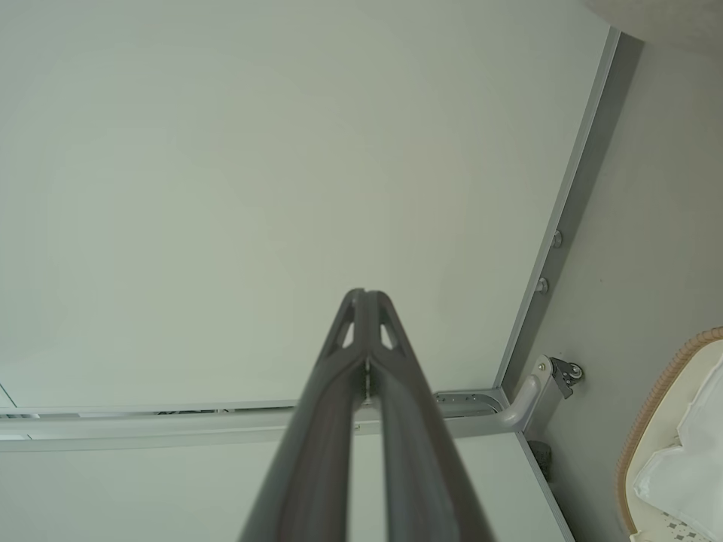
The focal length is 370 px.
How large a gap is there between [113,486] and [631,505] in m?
0.815

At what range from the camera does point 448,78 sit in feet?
1.776

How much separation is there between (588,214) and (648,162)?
15.0cm

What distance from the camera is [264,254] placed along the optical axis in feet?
2.199

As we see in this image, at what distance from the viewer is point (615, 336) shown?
0.637m

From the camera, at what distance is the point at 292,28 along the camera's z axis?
1.616 ft

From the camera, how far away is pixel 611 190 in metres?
0.636

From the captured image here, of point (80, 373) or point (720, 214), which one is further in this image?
point (80, 373)

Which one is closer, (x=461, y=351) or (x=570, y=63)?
(x=570, y=63)

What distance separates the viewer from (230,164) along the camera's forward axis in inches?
22.78

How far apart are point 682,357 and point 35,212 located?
2.900 feet

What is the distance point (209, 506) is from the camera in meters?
0.648

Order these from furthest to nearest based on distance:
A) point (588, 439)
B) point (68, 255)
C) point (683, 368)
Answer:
point (588, 439), point (68, 255), point (683, 368)

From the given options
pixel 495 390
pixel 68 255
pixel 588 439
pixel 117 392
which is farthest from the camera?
pixel 495 390

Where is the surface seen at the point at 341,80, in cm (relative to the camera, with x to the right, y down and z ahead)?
(-2.9, -27.5, 53.2)

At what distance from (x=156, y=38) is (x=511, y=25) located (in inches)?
19.17

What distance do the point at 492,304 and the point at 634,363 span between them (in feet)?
0.863

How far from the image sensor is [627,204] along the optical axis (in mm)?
605

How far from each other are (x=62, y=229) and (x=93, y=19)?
0.328m

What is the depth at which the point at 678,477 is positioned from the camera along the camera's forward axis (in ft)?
1.336

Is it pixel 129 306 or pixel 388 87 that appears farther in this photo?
pixel 129 306

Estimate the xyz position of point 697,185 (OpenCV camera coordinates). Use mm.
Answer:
(445, -113, 485)

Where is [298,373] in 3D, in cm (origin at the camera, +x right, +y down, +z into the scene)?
(-14.2, 23.1, 83.3)
